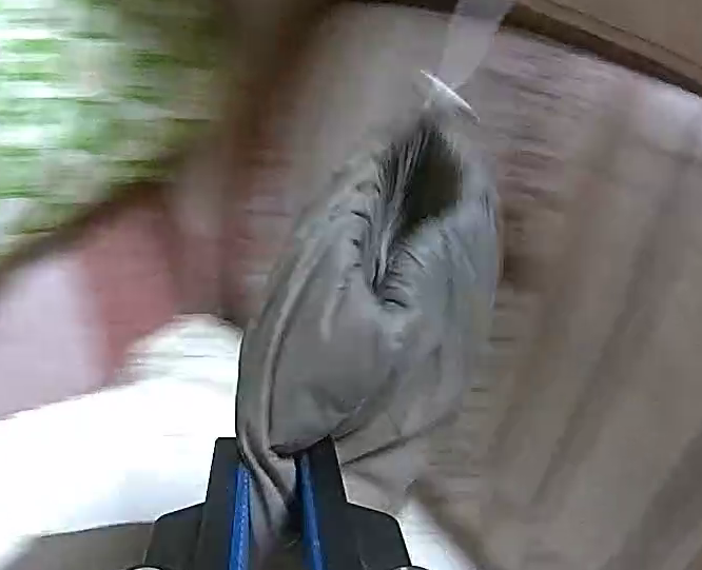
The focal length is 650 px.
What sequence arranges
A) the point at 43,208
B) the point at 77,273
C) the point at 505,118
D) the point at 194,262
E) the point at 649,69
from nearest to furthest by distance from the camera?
the point at 649,69, the point at 505,118, the point at 43,208, the point at 77,273, the point at 194,262

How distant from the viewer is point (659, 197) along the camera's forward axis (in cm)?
27.7

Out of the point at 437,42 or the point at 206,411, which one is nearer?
the point at 437,42

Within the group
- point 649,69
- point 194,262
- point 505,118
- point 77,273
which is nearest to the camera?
point 649,69

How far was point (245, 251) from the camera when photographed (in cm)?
57.6

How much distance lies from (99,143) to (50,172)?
0.042m

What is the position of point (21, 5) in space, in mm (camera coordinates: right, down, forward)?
(-209, -184, 354)

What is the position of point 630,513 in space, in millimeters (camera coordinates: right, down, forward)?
(149, 117, 302)

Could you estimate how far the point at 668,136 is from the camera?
0.894 feet

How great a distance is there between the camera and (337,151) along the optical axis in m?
0.476

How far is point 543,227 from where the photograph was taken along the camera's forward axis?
337mm

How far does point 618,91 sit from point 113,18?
0.326 m

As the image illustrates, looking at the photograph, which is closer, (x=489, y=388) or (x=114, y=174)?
(x=489, y=388)

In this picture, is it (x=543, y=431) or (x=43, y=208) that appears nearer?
(x=543, y=431)

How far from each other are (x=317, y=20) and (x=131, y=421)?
35.6 centimetres

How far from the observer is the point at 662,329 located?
0.912 ft

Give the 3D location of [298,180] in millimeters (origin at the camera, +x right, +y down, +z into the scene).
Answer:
(-41, -83, 509)

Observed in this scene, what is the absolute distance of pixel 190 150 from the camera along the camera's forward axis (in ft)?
1.779

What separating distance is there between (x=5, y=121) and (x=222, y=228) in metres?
0.247

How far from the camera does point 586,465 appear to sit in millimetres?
329

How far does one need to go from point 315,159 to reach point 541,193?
0.689ft

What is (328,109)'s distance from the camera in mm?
482

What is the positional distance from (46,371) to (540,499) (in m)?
0.402
